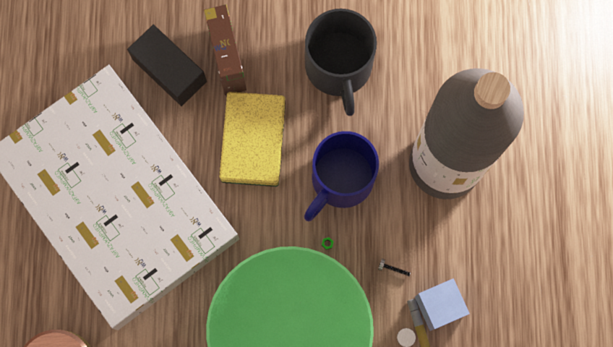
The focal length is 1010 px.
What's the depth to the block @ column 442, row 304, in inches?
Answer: 44.5in.
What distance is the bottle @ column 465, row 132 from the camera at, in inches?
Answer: 37.5in.
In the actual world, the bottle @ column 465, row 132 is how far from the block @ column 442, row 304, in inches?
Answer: 10.1in.
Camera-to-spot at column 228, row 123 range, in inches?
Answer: 46.9in.
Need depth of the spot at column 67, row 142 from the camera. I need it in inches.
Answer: 46.1in.
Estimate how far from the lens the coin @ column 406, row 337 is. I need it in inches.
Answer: 45.8in.
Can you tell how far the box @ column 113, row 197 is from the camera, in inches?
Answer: 45.6in.
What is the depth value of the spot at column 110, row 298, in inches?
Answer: 44.6in.
